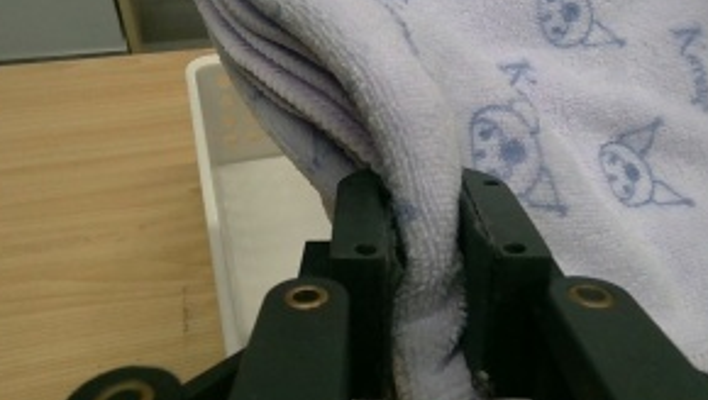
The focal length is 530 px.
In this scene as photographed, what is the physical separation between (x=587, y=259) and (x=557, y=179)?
20 mm

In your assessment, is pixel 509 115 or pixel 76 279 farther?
pixel 76 279

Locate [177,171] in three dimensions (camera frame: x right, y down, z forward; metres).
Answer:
(-0.126, -0.020, 0.378)

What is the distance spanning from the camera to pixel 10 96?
422mm

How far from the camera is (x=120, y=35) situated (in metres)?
1.358

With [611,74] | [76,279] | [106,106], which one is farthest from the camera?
[106,106]

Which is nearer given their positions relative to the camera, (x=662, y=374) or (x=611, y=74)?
(x=662, y=374)

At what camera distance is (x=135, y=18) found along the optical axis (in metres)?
1.435

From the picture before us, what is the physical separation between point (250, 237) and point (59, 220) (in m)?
0.122

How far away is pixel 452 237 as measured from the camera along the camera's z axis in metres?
0.093

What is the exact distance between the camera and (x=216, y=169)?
374mm

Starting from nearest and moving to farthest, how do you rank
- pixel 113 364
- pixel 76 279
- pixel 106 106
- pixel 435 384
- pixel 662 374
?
1. pixel 662 374
2. pixel 435 384
3. pixel 113 364
4. pixel 76 279
5. pixel 106 106

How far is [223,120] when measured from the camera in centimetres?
35.6

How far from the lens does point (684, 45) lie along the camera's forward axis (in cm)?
15.4

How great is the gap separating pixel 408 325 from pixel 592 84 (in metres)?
0.093

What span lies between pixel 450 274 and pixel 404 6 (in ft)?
0.245

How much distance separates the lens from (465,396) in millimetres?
87

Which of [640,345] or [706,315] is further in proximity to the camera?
[706,315]

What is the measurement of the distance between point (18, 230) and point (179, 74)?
0.190 meters

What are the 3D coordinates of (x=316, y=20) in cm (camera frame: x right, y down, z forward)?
(-0.7, -3.2, 9.3)

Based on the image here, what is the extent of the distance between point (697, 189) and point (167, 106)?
383mm

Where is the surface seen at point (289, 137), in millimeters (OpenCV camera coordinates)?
(-15, -14, 121)

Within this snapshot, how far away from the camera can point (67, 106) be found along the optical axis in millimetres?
418
